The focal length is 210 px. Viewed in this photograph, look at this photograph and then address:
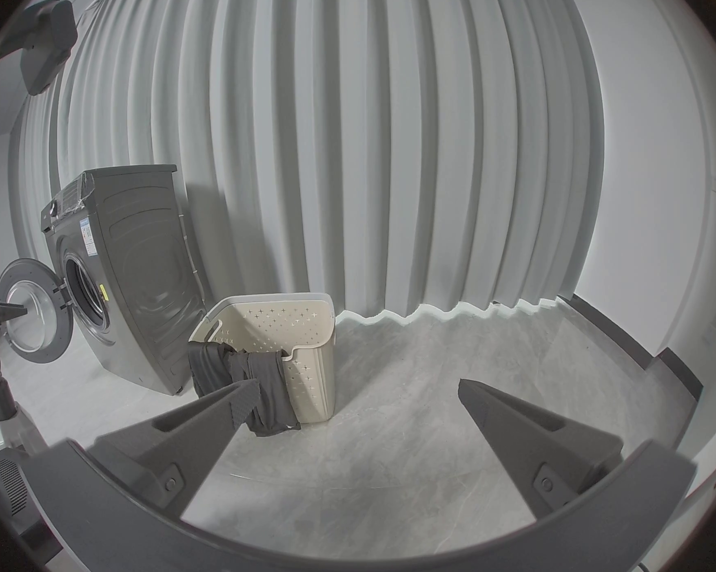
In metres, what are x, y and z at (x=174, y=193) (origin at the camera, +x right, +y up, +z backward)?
(-0.729, 0.358, -0.620)

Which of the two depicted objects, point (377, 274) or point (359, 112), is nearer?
point (359, 112)

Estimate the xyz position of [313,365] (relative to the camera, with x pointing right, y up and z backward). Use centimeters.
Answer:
(-10.4, -18.9, -48.1)

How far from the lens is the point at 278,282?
104.9 cm

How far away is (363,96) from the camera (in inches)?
25.30

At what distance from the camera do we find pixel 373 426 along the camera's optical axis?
1.985ft

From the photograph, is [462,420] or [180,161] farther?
[180,161]

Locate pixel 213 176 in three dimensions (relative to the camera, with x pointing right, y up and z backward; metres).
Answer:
(-0.690, 0.519, -0.807)

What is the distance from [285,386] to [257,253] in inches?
28.71

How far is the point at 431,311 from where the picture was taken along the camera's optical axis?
3.821ft

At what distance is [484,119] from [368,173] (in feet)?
1.992

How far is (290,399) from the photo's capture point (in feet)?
1.757

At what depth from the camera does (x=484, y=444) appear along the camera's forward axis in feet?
1.657

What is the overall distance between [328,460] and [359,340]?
55.1 cm

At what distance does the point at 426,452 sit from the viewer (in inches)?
20.18

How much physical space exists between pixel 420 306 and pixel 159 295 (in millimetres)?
1234

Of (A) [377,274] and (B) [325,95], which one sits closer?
(B) [325,95]

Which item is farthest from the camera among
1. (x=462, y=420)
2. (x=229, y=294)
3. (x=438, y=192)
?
(x=229, y=294)

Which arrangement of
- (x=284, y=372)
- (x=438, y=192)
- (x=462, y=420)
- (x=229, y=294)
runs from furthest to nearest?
(x=229, y=294), (x=438, y=192), (x=462, y=420), (x=284, y=372)

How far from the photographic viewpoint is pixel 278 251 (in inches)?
37.32

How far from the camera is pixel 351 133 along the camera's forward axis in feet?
2.428

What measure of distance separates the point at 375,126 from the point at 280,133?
0.382 metres

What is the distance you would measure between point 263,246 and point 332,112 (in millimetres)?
693
